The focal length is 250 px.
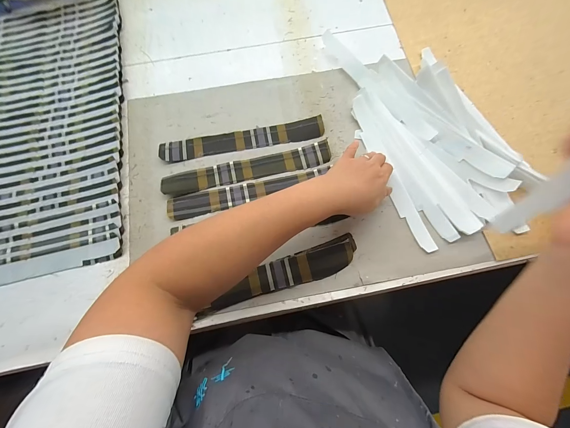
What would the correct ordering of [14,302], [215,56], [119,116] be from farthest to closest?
[215,56] → [119,116] → [14,302]

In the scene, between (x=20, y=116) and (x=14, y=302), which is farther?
(x=20, y=116)

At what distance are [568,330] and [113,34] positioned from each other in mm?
736

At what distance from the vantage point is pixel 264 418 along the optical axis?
0.14 meters

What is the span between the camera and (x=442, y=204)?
14.05 inches

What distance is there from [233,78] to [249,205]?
11.30 inches

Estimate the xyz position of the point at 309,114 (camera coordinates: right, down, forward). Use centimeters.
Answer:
(4.0, -16.3, 40.6)

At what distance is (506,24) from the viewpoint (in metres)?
0.45

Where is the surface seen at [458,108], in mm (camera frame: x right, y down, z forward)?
(259, -158, 368)

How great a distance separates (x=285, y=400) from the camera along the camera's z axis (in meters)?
0.15

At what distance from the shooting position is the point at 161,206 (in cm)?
36.2

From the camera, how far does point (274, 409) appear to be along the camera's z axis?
0.483 feet

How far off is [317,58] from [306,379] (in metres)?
0.47

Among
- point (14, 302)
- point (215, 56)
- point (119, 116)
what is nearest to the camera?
point (14, 302)

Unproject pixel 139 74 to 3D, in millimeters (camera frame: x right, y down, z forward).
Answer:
(-248, -236, 420)

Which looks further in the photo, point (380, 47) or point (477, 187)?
point (380, 47)

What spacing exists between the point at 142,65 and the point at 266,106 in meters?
0.23

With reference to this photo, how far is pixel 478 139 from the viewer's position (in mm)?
363

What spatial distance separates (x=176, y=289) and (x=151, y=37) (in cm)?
46.6

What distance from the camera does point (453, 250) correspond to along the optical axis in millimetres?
342

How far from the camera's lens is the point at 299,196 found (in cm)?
25.8

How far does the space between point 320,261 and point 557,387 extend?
26.6 cm

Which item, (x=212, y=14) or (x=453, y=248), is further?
(x=212, y=14)
